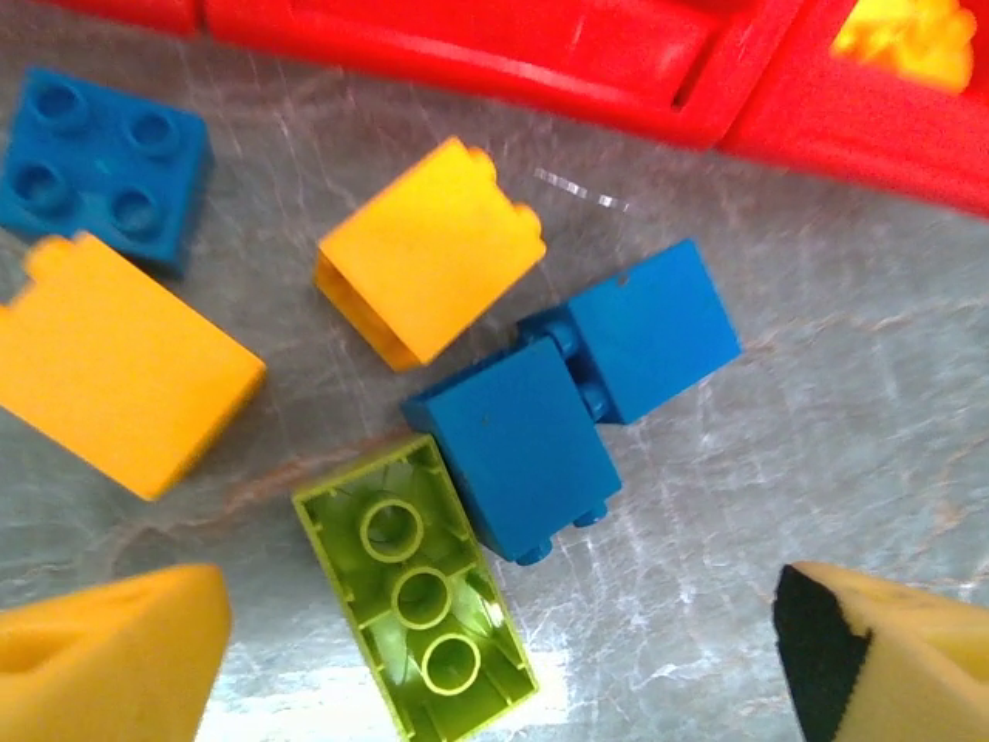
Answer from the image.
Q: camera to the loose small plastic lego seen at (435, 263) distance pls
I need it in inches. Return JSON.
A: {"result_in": 5.0}
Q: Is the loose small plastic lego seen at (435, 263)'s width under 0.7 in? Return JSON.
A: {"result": false}
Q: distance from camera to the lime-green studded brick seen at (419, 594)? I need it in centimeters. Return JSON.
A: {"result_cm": 13.8}
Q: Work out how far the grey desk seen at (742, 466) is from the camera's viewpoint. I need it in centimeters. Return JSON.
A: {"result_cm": 18.6}
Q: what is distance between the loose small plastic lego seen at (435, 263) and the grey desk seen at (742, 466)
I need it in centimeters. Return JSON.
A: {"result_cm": 11.9}
